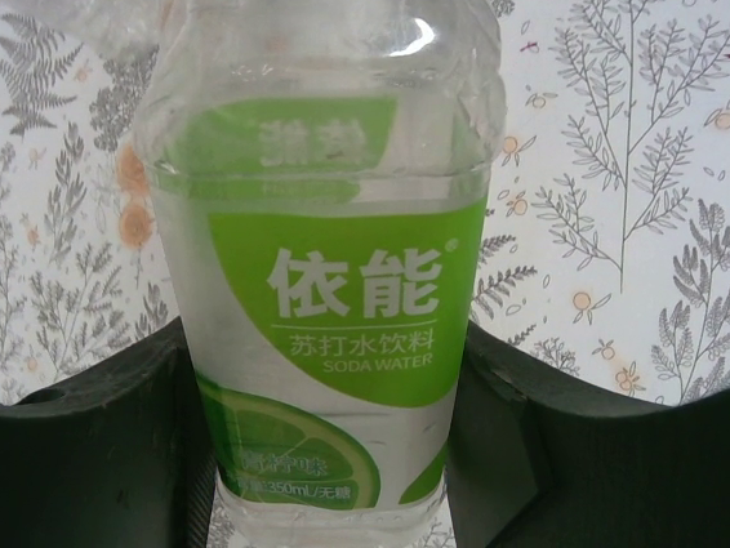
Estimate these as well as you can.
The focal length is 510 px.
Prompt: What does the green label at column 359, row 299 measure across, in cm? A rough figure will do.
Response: around 4 cm

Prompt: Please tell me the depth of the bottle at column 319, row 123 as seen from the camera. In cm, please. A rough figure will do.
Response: around 7 cm

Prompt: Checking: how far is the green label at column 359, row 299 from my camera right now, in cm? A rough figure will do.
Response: around 8 cm

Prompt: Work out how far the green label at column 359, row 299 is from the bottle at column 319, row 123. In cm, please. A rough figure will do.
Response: around 3 cm

